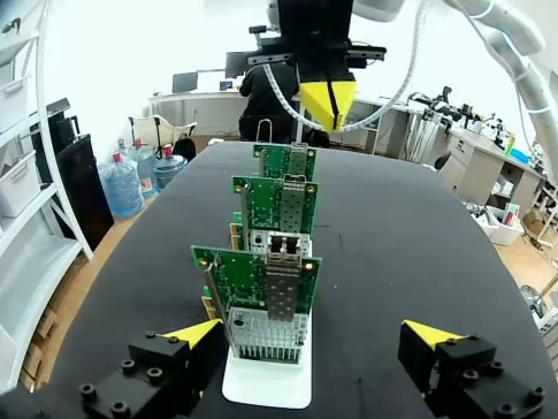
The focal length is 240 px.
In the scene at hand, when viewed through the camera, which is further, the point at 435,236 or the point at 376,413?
the point at 435,236

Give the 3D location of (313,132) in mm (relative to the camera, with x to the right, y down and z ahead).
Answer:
(319, -752, 2267)

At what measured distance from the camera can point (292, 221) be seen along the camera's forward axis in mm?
187

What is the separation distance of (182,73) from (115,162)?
4.579 feet

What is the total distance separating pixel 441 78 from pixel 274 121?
2.21 m

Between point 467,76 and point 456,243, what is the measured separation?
10.199ft

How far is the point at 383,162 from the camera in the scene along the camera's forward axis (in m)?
0.63

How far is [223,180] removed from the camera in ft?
1.65

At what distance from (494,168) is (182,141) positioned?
2672 millimetres

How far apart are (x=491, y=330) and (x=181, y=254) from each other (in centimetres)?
44.9

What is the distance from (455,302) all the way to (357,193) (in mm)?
286

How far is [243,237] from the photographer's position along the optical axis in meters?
0.21

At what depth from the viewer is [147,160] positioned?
5.653 feet

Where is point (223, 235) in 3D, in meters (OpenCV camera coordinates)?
(-0.083, 0.037, 0.355)

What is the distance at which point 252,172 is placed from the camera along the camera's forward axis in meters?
0.54

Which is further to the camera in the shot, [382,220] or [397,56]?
[397,56]

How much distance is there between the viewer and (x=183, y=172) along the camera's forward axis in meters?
0.53

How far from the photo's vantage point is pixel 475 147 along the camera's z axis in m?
1.35

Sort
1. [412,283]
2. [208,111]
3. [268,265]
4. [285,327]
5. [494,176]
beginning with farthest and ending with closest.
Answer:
1. [208,111]
2. [494,176]
3. [412,283]
4. [285,327]
5. [268,265]

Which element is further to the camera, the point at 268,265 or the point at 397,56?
the point at 397,56

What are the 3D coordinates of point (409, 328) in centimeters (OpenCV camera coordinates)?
(5.5, 5.1, 8.4)

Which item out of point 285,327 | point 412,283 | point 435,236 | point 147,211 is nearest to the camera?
point 285,327

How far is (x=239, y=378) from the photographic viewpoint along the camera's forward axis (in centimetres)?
17.9
